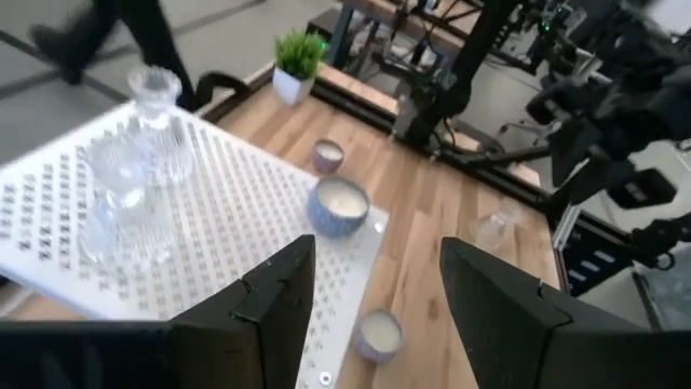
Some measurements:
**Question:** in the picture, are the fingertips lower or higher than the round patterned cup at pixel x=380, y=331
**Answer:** higher

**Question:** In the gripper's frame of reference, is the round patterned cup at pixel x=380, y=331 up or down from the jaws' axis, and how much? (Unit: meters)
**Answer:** 0.256 m down

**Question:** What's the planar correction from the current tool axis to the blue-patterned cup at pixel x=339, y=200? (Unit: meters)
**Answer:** 0.019 m to the left; 0.066 m down

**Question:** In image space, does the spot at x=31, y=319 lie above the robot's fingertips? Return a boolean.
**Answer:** false

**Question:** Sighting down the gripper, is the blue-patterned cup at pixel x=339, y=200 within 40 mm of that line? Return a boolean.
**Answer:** false

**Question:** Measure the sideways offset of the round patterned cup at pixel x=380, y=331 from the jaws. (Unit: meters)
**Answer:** 0.030 m to the right

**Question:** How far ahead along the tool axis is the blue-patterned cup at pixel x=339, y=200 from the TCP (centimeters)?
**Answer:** about 23.0 cm

